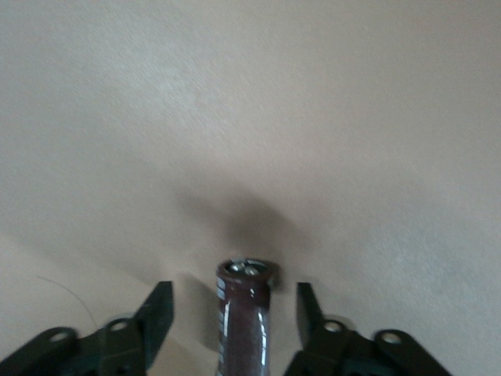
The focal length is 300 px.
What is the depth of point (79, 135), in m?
0.164
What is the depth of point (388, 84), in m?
0.155
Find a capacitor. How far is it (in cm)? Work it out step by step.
Position in the image: (243, 316)
Edge pixels: (219, 317), (269, 317)
Size in the image = 269 - 219 = 50 px
Physical size ≈ 2.4 cm
Distance from the camera = focal length * physical size / size in the image = 300 * 2.4 / 50 = 14.4 cm
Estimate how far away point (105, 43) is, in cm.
15.8
